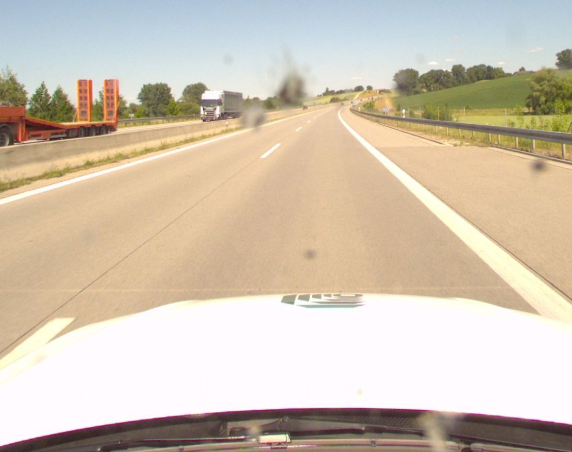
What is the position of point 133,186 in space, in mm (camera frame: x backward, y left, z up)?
(-10442, 3069, 821)

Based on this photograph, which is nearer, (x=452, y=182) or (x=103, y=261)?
(x=103, y=261)

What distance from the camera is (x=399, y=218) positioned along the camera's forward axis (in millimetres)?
6992

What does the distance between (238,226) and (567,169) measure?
8584 mm

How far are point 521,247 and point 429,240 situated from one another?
0.98 metres

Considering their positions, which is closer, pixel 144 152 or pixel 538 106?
pixel 144 152

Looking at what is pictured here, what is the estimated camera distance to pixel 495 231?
241 inches

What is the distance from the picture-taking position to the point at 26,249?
6056 mm

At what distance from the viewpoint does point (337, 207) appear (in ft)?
25.3

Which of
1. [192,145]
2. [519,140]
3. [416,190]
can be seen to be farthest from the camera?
[192,145]

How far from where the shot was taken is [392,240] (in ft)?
19.1

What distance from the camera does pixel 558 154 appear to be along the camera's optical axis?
13.6 metres

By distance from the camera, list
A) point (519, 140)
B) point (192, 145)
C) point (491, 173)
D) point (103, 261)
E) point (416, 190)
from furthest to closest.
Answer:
1. point (192, 145)
2. point (519, 140)
3. point (491, 173)
4. point (416, 190)
5. point (103, 261)

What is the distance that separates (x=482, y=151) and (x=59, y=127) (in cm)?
2116

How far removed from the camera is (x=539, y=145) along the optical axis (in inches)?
660

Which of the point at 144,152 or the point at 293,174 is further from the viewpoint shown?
the point at 144,152

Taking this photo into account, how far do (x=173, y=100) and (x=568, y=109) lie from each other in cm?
6308

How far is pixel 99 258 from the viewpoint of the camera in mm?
5513

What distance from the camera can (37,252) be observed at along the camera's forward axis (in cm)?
582

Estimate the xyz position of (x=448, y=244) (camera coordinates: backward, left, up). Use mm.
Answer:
(-5710, -1834, -185)

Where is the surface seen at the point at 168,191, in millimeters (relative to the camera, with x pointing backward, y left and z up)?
(-9751, 2218, 680)

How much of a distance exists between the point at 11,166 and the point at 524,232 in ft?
33.7

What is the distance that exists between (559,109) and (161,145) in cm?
2058
